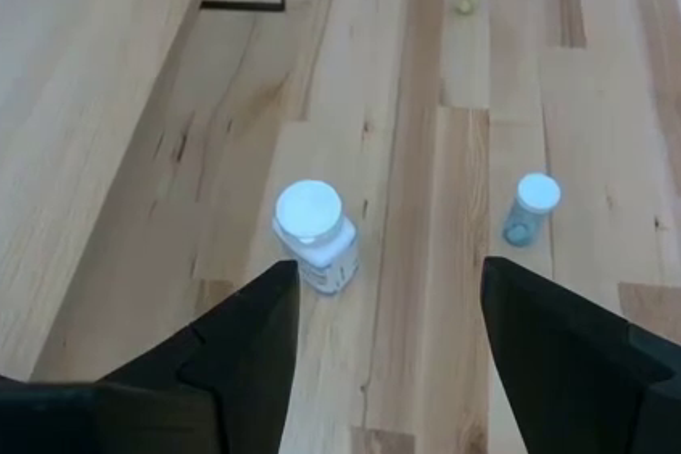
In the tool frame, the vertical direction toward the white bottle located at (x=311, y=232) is down.
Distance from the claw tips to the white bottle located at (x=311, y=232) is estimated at 19cm.
